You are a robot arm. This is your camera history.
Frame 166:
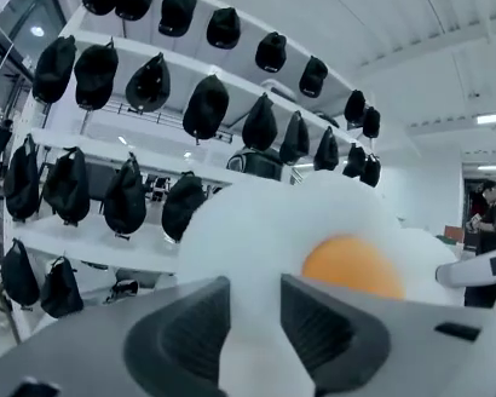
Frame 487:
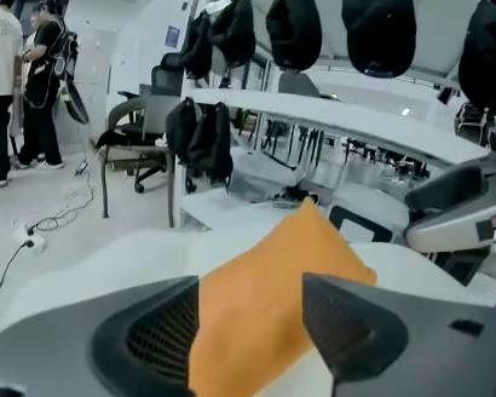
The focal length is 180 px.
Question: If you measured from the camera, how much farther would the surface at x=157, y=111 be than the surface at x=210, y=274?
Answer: 0.812m

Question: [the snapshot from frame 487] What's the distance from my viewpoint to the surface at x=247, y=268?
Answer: 0.214m

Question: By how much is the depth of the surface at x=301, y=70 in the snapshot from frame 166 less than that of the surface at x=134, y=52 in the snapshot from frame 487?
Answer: 1.361m

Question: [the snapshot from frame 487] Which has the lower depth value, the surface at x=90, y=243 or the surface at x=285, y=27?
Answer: The surface at x=285, y=27

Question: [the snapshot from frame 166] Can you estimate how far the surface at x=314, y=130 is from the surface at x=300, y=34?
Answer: 1.560m

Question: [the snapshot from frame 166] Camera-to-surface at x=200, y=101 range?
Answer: 0.587m

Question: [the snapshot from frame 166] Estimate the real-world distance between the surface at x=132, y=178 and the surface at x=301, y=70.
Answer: 1.151m

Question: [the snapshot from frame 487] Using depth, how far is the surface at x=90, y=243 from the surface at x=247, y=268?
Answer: 0.829m

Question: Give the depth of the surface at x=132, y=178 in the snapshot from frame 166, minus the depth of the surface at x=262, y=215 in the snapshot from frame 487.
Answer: -0.272m

